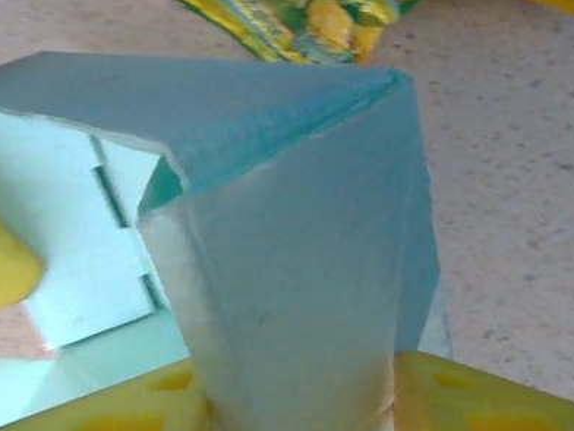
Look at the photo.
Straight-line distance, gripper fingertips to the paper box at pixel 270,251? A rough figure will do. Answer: Approx. 3 centimetres.
